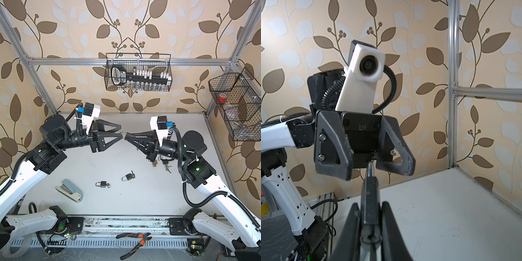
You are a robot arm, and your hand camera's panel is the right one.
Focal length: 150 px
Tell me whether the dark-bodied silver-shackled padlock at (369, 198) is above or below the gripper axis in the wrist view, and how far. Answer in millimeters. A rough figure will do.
You need 12 mm up.
